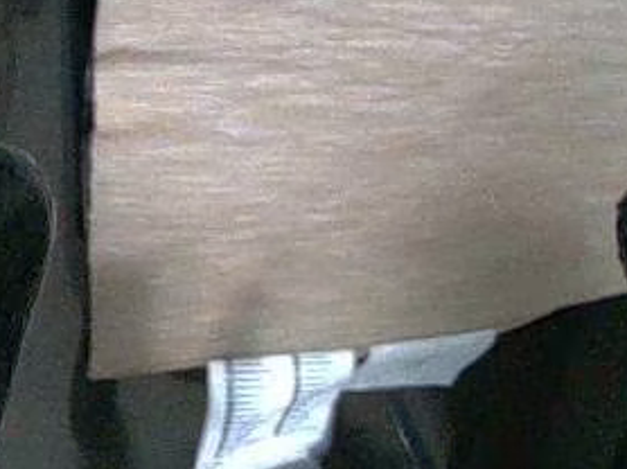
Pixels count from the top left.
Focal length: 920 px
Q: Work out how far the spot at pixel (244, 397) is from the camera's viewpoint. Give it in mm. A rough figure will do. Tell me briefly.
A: Approximately 430 millimeters.
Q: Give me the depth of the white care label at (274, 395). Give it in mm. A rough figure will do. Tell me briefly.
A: Estimated at 432 millimeters.
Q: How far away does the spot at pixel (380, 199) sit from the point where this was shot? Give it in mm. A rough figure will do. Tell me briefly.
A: The depth is 376 millimeters.
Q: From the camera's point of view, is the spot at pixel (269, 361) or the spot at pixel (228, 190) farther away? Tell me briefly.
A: The spot at pixel (269, 361) is deeper.
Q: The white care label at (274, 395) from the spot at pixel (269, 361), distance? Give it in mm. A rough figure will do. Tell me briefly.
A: Around 23 millimeters.
